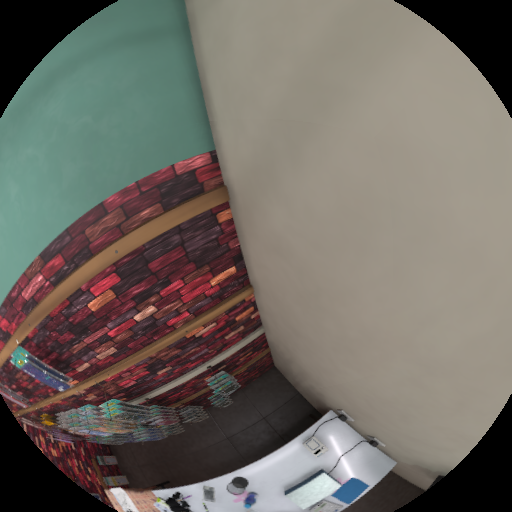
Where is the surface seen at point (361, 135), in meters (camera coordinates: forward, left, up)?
(0.094, -0.080, 0.092)

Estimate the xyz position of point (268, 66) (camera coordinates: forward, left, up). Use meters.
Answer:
(0.104, -0.013, 0.196)

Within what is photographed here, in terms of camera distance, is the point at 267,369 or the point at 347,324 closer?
the point at 347,324

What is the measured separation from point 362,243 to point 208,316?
1.565 ft

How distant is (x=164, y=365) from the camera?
51.9cm

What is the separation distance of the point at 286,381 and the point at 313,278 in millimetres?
1545

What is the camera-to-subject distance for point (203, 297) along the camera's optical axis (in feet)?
1.559

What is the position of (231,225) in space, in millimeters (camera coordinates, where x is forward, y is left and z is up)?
(415, 59, 73)

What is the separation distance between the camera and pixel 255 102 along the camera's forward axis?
153mm

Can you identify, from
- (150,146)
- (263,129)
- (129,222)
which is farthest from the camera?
(129,222)

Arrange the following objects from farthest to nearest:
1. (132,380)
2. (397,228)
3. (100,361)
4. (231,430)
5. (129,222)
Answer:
1. (231,430)
2. (132,380)
3. (100,361)
4. (129,222)
5. (397,228)

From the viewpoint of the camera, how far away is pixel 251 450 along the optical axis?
819 mm

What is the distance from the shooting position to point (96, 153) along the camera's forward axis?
166 millimetres

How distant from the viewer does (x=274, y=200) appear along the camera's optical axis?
0.779ft

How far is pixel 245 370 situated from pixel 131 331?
924 mm

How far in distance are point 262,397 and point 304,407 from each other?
1.285 feet

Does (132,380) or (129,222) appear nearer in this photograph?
(129,222)

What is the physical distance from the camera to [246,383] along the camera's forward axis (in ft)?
4.175

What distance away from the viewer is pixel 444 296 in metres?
0.083

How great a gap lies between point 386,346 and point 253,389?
158.5cm

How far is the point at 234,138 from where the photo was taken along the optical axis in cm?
22.9

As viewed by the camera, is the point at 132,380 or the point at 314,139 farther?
the point at 132,380

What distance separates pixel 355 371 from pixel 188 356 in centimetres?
58.6
